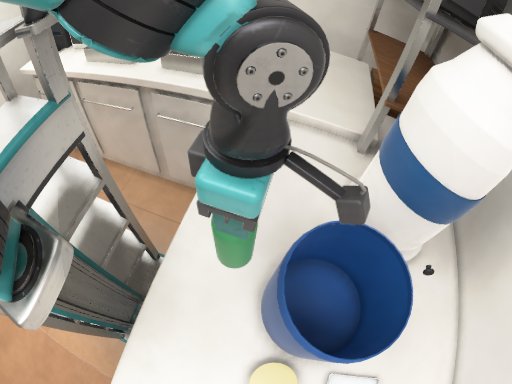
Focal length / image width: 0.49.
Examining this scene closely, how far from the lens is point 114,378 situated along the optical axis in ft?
1.419

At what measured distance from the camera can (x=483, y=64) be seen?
0.283 metres

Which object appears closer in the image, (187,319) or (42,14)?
(42,14)

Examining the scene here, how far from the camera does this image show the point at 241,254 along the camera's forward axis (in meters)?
0.338

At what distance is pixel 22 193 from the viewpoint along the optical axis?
1.094 feet

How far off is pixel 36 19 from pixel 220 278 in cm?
68.3

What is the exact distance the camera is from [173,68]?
1.059 meters

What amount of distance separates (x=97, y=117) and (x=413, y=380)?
2.052 meters

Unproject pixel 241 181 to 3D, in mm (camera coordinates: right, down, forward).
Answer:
(-10, -8, 181)

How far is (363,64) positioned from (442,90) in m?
1.216

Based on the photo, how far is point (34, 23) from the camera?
0.212m

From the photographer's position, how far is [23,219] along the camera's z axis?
11.93 inches

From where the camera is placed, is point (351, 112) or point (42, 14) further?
point (351, 112)

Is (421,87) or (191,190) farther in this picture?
(191,190)

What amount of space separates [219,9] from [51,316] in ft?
2.836

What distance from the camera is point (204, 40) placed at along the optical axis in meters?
0.097

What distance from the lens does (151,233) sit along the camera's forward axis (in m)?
1.547

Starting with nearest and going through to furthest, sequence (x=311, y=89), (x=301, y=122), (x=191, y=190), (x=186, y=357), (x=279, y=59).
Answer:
1. (x=279, y=59)
2. (x=311, y=89)
3. (x=186, y=357)
4. (x=301, y=122)
5. (x=191, y=190)

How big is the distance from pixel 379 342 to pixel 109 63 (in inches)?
63.72

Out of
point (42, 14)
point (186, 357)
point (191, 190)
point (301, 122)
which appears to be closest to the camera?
point (42, 14)

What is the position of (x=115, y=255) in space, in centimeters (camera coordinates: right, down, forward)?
(-67.1, 30.3, 105.1)

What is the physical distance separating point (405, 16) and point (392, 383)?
2.041m

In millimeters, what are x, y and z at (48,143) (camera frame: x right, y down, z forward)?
(-409, -96, 373)
